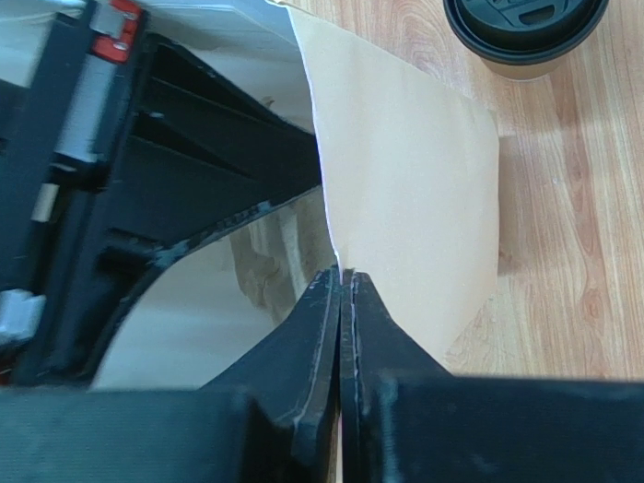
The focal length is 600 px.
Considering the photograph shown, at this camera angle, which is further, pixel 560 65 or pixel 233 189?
pixel 560 65

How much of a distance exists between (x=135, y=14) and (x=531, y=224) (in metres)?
0.309

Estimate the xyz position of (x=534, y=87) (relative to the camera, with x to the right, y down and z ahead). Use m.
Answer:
(0.146, -0.106, 0.397)

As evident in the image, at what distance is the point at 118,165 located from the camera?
0.494 feet

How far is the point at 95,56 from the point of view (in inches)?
5.85

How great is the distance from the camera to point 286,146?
20.5 cm

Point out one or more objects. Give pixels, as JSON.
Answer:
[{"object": "paper bag", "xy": [409, 194]}]

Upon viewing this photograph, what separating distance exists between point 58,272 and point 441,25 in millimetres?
353

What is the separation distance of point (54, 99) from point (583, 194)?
34.1 cm

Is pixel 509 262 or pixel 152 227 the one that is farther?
pixel 509 262

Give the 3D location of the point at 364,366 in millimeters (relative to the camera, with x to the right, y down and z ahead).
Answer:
(6, 18, 87)

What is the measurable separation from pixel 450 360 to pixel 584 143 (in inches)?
6.78

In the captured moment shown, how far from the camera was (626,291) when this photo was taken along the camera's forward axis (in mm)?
376

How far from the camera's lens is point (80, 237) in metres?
0.145

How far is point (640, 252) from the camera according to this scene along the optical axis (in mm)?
374

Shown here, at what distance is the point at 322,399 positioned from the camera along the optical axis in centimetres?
7.6

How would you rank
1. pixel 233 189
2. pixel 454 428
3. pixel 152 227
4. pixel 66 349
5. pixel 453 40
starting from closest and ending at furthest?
pixel 454 428, pixel 66 349, pixel 152 227, pixel 233 189, pixel 453 40

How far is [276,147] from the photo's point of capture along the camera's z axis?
0.663 feet
